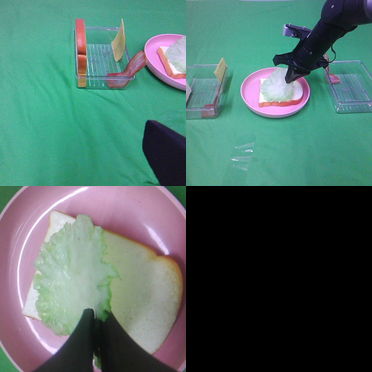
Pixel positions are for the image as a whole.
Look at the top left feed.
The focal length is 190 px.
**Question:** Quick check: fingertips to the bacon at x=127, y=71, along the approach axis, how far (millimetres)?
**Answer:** 318 mm

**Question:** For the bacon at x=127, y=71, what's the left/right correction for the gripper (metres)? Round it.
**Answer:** Right by 0.14 m

